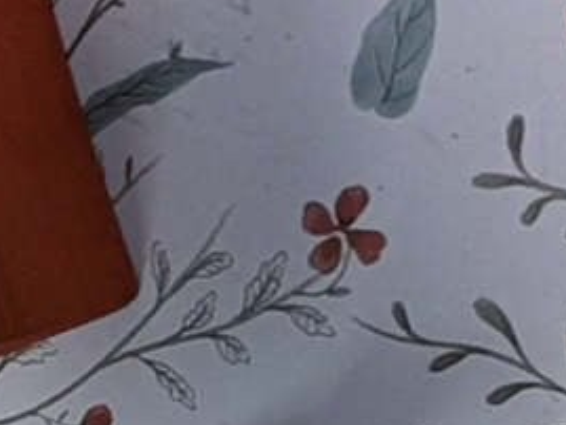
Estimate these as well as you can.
Operator: depth of the surface at [270, 257]
Robot: 12.5 cm
Operator: depth of the surface at [508, 181]
Robot: 11.3 cm
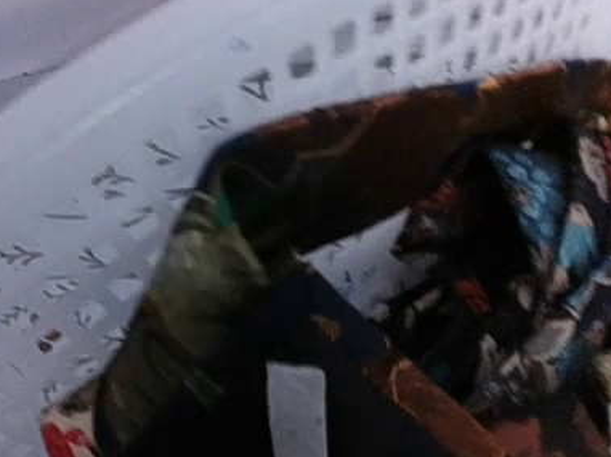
Operator: depth of the surface at [271, 101]
Robot: 10.6 cm
Operator: depth of the surface at [56, 393]
Robot: 11.9 cm
